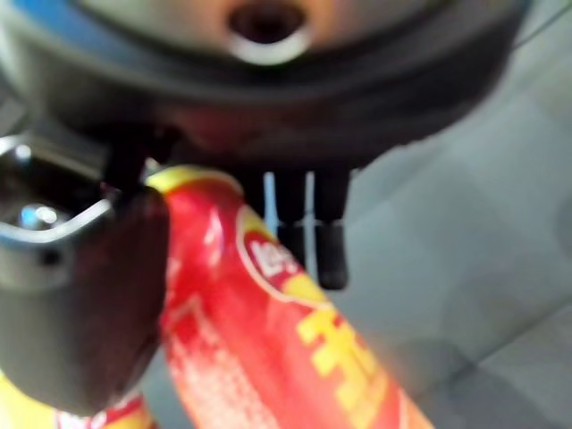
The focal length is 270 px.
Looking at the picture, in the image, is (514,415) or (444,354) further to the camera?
(444,354)

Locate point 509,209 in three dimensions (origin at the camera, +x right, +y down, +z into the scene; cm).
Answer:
(21.6, -1.4, 25.7)

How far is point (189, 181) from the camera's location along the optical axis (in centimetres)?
8.0

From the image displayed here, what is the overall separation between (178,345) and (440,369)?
262 millimetres

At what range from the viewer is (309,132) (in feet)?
0.211

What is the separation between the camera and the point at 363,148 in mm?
72

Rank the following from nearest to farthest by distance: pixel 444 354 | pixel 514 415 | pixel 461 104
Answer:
pixel 461 104 → pixel 514 415 → pixel 444 354

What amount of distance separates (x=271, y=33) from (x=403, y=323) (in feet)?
0.937

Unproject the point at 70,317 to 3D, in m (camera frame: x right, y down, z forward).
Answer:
(-0.050, 0.022, 0.063)

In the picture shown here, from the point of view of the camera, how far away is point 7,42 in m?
0.050

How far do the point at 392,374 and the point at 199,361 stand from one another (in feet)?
0.837

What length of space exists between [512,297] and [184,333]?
0.296m

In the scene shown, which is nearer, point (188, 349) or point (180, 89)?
point (180, 89)

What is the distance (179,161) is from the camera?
0.076 metres

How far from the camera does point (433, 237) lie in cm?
27.1

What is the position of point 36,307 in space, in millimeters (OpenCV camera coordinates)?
(-56, 19, 60)

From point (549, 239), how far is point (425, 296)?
4.78 inches

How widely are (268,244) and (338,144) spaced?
0.119 ft

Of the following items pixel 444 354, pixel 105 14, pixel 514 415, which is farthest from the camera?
pixel 444 354

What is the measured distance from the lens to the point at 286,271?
8.3 centimetres

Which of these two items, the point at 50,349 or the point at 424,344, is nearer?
the point at 50,349

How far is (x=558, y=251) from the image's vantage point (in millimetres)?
242

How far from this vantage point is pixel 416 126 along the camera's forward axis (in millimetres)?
67
